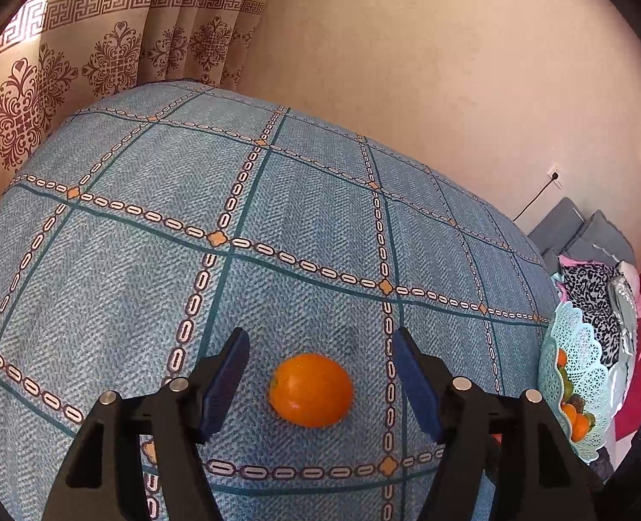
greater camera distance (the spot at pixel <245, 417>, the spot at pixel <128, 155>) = The spot at pixel <128, 155>.
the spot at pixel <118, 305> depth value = 110 mm.
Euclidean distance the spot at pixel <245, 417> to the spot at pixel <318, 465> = 48 mm.
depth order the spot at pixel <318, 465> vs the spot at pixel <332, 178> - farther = The spot at pixel <332, 178>.
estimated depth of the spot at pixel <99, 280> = 111 mm.
